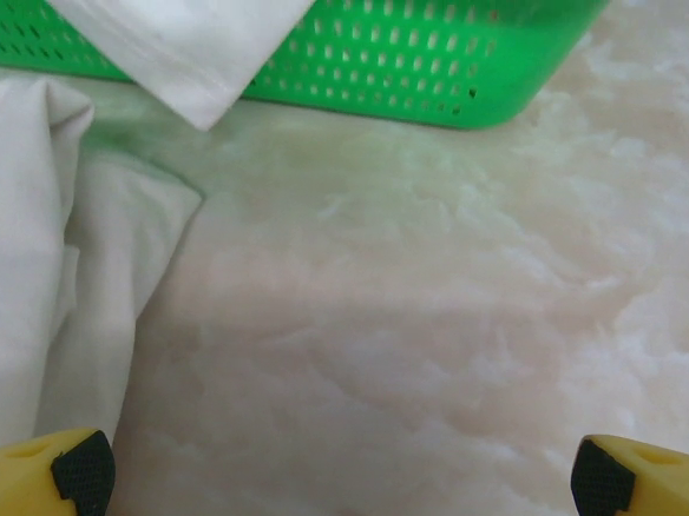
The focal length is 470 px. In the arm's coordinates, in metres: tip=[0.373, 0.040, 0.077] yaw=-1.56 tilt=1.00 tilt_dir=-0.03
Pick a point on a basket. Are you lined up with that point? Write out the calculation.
Basket: pixel (461, 64)
Where the gripper would land if it went straight down: (329, 495)
Gap right in the picture ≈ 0.049 m
Gap up in the picture ≈ 0.150 m
Picture right, in the arm's axes = (cos(yaw), sin(yaw)) = (cos(-1.56), sin(-1.56)) = (0.011, -1.000)
Picture up, in the arm's axes = (-sin(yaw), cos(yaw)) = (1.000, 0.011)
Move = gap right · picture right + gap up · picture up = 0.049 · (0.011, -1.000) + 0.150 · (1.000, 0.011) = (0.151, -0.047) m
Goal = tip + move = (0.373, 0.040) + (0.151, -0.047) = (0.524, -0.007) m
Distance to move = √(0.151² + (-0.047)²) = 0.158 m
Lined up (within 0.02 m)? 0.158 ≥ 0.02, so no
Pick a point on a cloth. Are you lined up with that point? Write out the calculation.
Cloth: pixel (74, 230)
Where the gripper would land if it went straight down: (329, 495)
Gap right in the picture ≈ -0.085 m
Gap up in the picture ≈ 0.074 m
Picture right, in the arm's axes = (cos(yaw), sin(yaw)) = (cos(-1.56), sin(-1.56)) = (0.011, -1.000)
Picture up, in the arm's axes = (-sin(yaw), cos(yaw)) = (1.000, 0.011)
Move = gap right · picture right + gap up · picture up = -0.085 · (0.011, -1.000) + 0.074 · (1.000, 0.011) = (0.073, 0.086) m
Goal = tip + move = (0.373, 0.040) + (0.073, 0.086) = (0.446, 0.126) m
Distance to move = √(0.073² + 0.086²) = 0.113 m
Lined up (within 0.02 m)? 0.113 ≥ 0.02, so no
